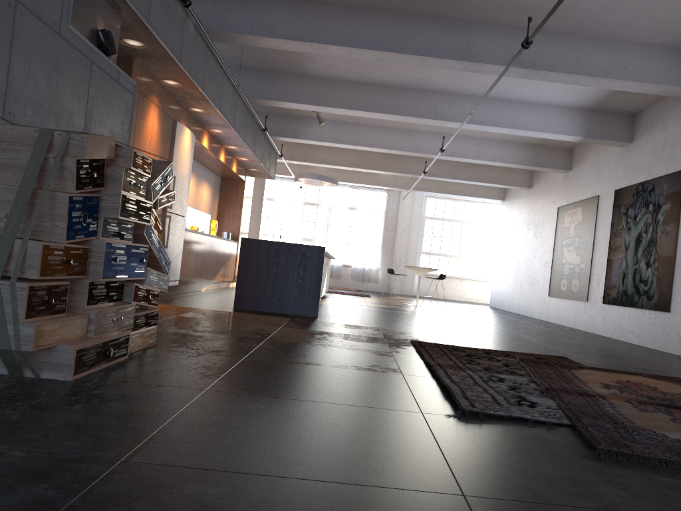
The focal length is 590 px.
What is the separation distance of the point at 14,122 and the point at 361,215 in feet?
60.1

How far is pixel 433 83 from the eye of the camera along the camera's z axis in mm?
9937

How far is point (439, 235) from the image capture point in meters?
22.1

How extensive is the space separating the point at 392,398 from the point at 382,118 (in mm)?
8108

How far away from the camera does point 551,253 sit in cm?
1399

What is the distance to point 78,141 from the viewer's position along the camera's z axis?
2941mm

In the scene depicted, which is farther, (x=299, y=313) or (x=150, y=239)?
(x=299, y=313)

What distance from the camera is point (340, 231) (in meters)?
21.6

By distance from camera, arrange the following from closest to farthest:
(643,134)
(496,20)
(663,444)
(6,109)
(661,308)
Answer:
(663,444), (6,109), (496,20), (661,308), (643,134)

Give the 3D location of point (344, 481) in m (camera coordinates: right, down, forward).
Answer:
(-0.07, 0.69, 1.91)

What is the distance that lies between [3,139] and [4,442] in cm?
171

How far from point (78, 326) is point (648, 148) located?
9.49m

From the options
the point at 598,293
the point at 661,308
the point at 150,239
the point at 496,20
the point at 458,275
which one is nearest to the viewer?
the point at 150,239

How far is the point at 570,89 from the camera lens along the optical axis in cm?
949

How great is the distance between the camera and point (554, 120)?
10393mm

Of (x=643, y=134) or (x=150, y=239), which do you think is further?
(x=643, y=134)

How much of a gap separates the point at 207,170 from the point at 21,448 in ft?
35.4

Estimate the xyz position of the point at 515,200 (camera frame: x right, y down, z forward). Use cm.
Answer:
(451, -204, 1776)

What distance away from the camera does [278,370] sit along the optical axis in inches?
147

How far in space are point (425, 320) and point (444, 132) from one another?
208 inches

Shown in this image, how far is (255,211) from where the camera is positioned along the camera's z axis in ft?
61.6

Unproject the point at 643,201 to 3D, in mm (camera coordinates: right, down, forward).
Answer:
(4612, -1103, 9778)

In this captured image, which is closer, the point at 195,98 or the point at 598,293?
the point at 195,98
